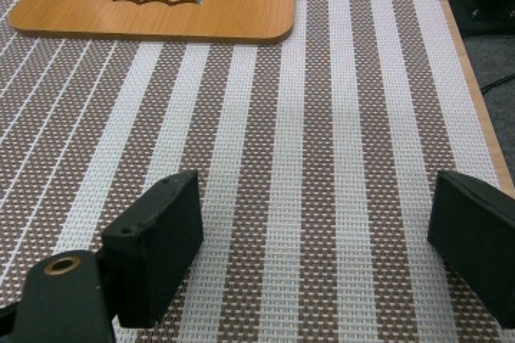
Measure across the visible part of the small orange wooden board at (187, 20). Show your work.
Physical size ≈ 13.8 cm
Edges: (9, 20), (293, 20)
Apparent size = 293 − 9 = 284 px
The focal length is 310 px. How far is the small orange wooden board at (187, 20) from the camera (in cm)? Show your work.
Depth = focal length × physical size ÷ apparent size = 310 × 13.8 ÷ 284 = 15.1 cm
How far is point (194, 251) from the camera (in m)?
0.092
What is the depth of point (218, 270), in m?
0.097
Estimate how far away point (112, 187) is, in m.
0.111
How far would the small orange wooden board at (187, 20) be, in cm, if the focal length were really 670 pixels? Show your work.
Depth = focal length × physical size ÷ apparent size = 670 × 13.8 ÷ 284 = 32.6 cm
